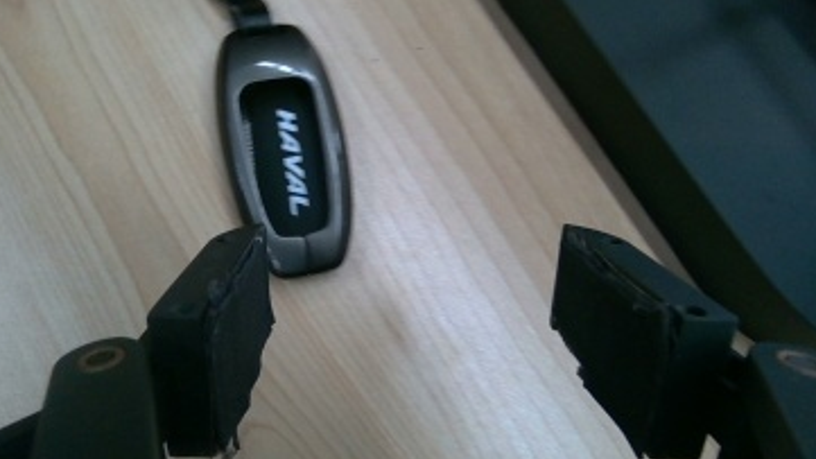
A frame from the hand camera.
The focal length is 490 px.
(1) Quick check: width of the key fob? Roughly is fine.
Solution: 4cm, roughly.
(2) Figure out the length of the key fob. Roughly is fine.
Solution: Around 9cm, longest side.
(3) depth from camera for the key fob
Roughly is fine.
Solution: Maybe 17cm.
